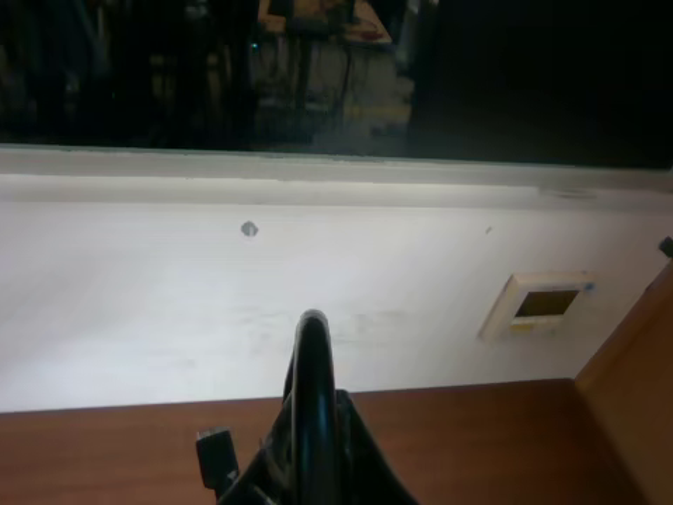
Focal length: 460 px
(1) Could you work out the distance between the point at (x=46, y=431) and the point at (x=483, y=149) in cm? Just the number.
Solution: 67.8
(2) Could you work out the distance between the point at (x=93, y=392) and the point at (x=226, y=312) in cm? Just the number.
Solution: 24.3
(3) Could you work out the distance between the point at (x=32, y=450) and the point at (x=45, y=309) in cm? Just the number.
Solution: 22.4
